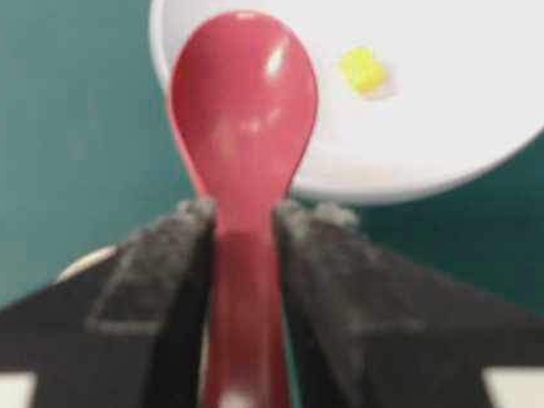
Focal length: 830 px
the yellow block at x=362, y=70 depth estimate = 33 cm
closer to camera (point x=408, y=356 vs point x=448, y=261) = Point x=408, y=356
farther from lens, point x=200, y=140 or point x=505, y=289 = Point x=505, y=289
